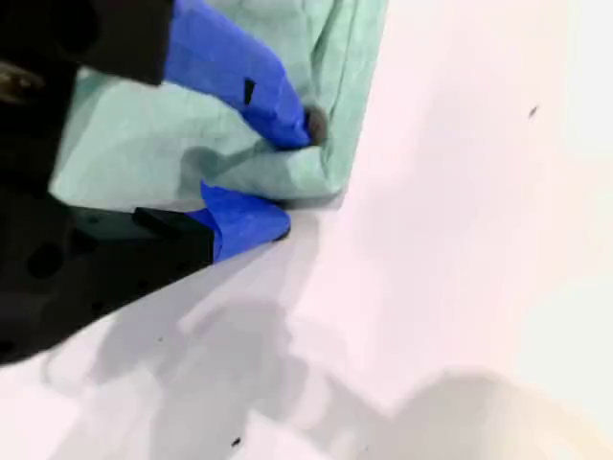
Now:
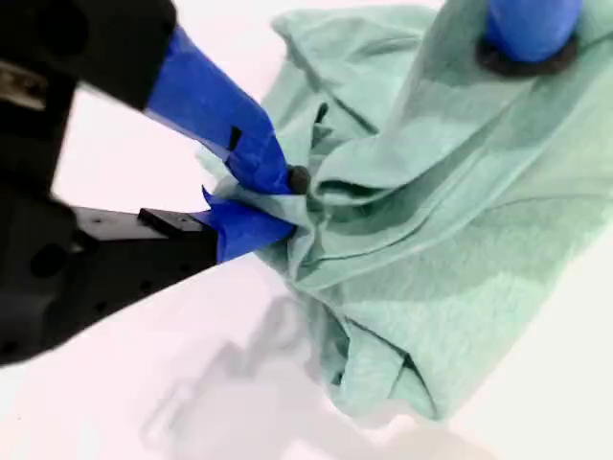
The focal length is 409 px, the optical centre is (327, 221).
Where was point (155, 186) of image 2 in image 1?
out of view
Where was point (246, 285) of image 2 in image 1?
out of view
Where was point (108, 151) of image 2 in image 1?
out of view
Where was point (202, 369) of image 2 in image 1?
out of view
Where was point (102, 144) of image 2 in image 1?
out of view
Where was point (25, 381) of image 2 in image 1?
out of view
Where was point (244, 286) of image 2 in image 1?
out of view
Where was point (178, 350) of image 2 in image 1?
out of view
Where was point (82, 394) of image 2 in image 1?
out of view
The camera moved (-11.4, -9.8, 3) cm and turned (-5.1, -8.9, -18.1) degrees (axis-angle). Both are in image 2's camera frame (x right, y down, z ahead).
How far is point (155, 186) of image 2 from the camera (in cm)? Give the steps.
Match in image 1: out of view, so can't triangulate
Estimated depth ≈ 28.4 cm
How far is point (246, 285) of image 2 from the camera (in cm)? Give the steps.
Match in image 1: out of view, so can't triangulate
Estimated depth ≈ 22.6 cm
